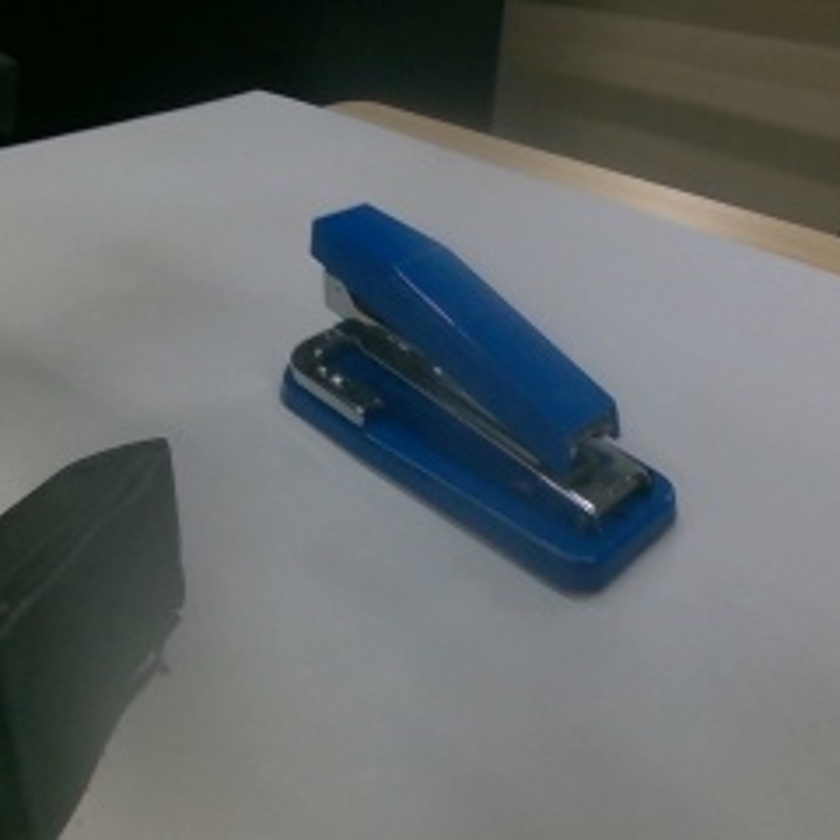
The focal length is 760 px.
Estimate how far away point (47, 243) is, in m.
0.362
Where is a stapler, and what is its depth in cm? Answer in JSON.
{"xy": [432, 383], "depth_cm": 23.0}
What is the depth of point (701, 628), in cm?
18.9
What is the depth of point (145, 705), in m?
0.169
